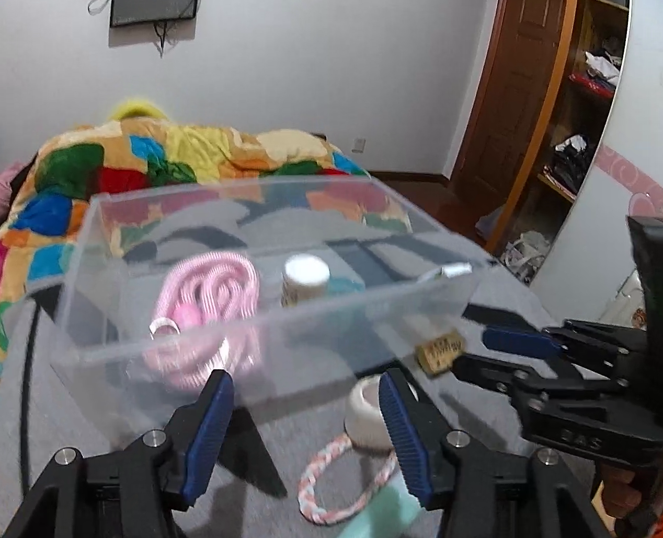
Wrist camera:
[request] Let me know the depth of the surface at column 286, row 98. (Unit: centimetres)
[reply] 158.1
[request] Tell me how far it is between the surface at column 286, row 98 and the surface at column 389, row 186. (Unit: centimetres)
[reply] 97.5
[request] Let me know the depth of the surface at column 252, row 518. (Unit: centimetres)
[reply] 11.5
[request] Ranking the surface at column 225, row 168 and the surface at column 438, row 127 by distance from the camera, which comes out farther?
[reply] surface at column 438, row 127
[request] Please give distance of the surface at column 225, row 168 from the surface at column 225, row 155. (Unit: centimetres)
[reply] 3.8
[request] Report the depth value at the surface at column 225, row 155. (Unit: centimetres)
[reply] 74.8
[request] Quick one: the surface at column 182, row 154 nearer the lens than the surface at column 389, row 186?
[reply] Yes.
